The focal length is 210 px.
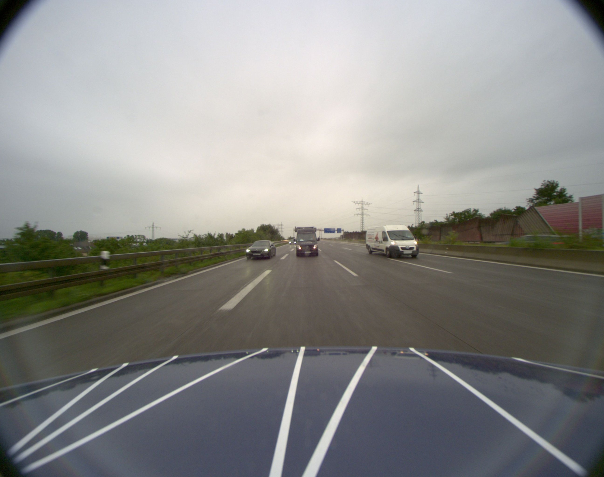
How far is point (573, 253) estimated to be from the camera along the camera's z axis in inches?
332

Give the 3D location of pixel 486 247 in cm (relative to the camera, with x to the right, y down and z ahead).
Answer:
(1097, 40, 1266)

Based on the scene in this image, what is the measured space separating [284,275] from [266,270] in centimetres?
212

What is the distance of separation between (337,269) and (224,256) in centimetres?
934

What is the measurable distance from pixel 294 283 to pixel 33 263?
46.2 ft

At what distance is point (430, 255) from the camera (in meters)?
17.3

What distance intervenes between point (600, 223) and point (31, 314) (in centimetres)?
4241

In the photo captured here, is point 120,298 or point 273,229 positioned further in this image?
point 273,229

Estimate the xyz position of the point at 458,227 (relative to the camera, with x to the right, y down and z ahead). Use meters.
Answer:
(32.41, -2.78, 44.23)

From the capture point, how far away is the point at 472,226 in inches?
1599

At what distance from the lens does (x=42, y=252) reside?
1152 centimetres

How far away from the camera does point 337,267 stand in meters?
11.8

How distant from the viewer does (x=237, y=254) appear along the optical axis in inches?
790

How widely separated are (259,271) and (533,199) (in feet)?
161

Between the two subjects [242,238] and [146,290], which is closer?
[146,290]

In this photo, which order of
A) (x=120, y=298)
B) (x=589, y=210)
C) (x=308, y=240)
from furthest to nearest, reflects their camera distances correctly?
(x=589, y=210), (x=308, y=240), (x=120, y=298)

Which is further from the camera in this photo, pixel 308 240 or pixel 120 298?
pixel 308 240

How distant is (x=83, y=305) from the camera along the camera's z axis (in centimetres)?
546

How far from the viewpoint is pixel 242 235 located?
140ft

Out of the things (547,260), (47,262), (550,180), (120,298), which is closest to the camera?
(120,298)

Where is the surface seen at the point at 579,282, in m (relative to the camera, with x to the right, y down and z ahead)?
(8.99, 1.34, 6.91)

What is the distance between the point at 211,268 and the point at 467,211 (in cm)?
6214

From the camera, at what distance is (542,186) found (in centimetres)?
3540
